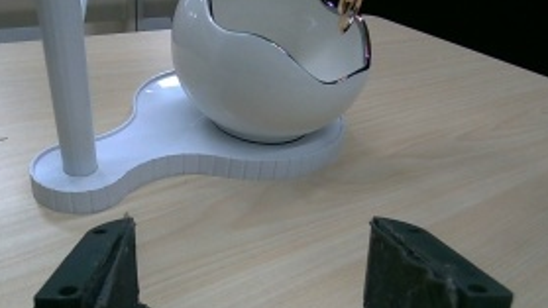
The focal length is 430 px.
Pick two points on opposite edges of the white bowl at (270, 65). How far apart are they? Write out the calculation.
True size ≈ 12.8 cm
Edges: (173, 62), (368, 62)
Size in the image = 368 - 173 = 195 px
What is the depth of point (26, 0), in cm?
145.3
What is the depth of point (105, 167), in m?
0.258
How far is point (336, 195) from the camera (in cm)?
28.4
